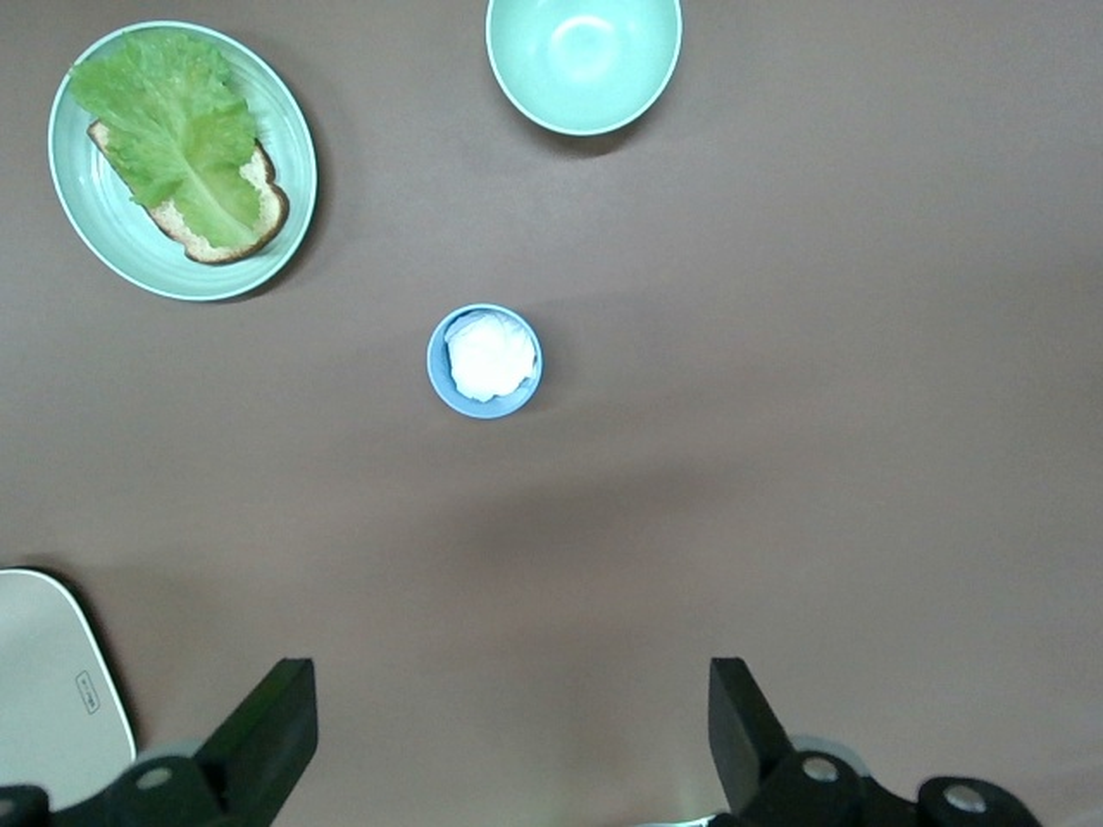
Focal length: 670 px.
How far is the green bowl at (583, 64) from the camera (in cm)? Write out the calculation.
Physical size ≈ 12.6 cm
Edge pixels: (492, 68), (673, 68)
Apparent size = 673 - 492 = 181 px
Distance from the camera = focal length · physical size / apparent size = 670 · 12.6 / 181 = 46.6 cm
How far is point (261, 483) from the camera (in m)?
0.57
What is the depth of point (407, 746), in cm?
63.5
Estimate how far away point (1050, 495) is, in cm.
58.2
